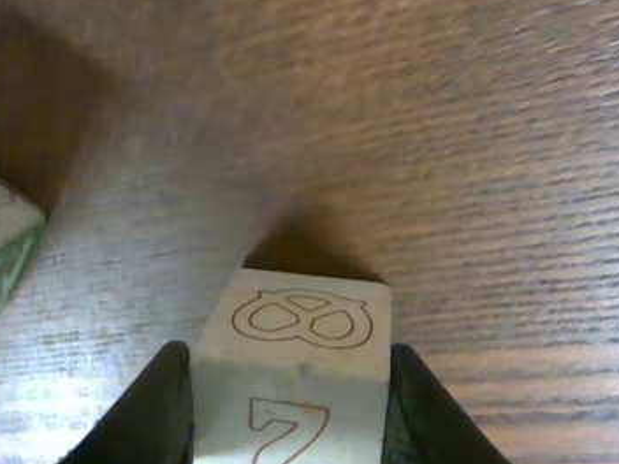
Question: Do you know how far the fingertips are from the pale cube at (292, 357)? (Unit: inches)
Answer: 0.5

